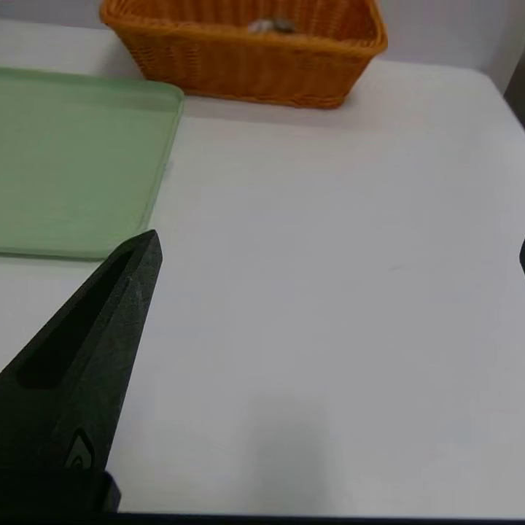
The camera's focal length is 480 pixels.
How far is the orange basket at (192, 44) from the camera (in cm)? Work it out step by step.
True span ~ 24.8 cm
Opposite edges: (131, 53), (376, 53)
Span in the image = 376 - 131 = 245 px
Depth = focal length * true span / span in the image = 480 * 24.8 / 245 = 48.6 cm
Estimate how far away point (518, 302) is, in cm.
36.9
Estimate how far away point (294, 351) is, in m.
0.315
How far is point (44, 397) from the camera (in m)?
0.070
